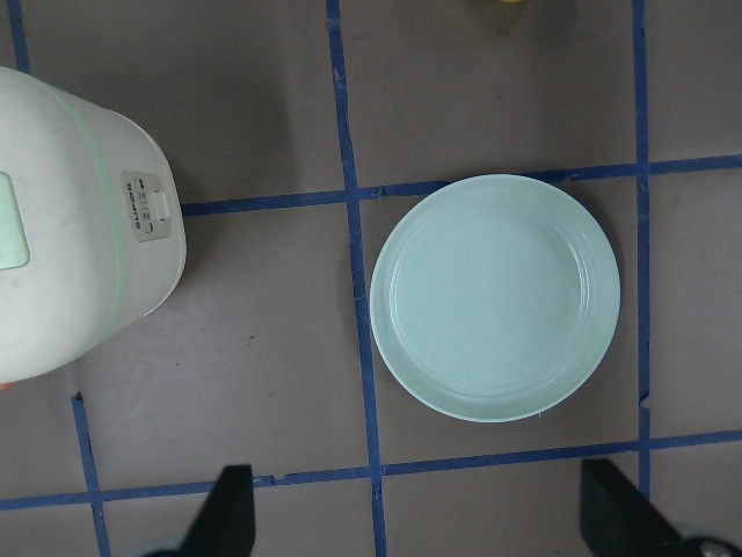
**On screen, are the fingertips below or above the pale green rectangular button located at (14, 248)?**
below

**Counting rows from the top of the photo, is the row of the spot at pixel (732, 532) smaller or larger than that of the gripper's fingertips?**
larger

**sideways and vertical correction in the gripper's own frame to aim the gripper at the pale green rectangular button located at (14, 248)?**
18.3 centimetres left / 6.1 centimetres up

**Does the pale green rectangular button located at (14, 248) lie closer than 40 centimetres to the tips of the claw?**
yes

